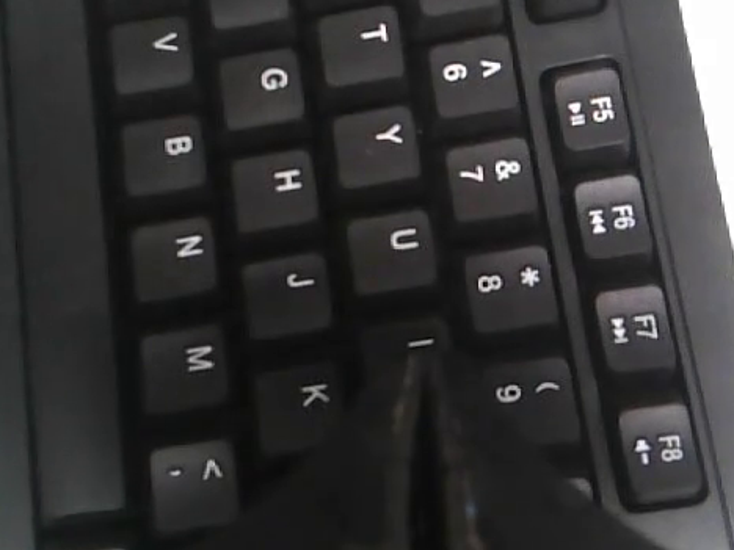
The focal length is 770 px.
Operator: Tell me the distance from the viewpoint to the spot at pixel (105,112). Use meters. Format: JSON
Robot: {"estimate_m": 0.145}
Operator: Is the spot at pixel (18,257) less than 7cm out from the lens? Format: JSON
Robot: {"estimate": false}
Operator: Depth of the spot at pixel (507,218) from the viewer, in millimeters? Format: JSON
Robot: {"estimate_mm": 132}
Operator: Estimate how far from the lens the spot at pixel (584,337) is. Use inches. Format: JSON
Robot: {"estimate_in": 5.1}
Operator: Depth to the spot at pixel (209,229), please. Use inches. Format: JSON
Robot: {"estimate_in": 5.5}
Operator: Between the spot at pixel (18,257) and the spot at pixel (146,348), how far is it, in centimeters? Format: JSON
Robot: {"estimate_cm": 3.2}
